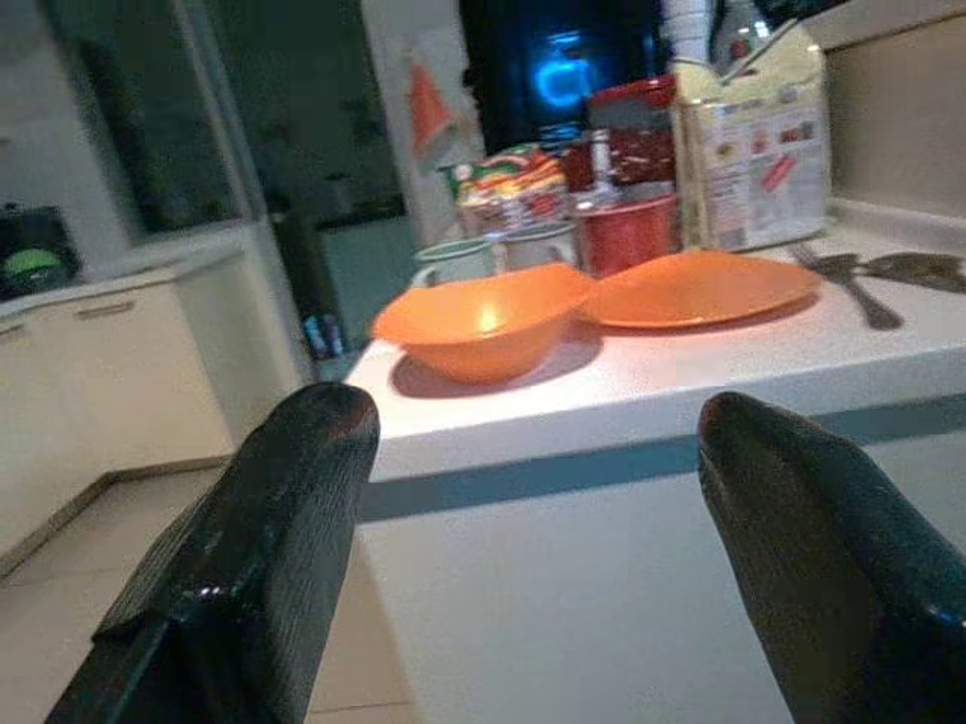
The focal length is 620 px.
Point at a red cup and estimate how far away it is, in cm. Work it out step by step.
Position in the image: (628, 234)
Opposite edges: (624, 205), (636, 264)
Size in the image = √((636 − 624)² + (264 − 205)²) = 60 px
Physical size ≈ 6.9 cm
Distance = focal length × physical size ÷ size in the image = 620 × 6.9 ÷ 60 = 71.3 cm
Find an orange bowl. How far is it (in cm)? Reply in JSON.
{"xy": [433, 325], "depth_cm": 54.4}
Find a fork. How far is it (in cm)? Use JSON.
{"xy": [880, 317], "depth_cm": 44.3}
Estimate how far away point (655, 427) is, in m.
0.41
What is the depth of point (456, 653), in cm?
51.0
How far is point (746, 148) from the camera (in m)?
0.66
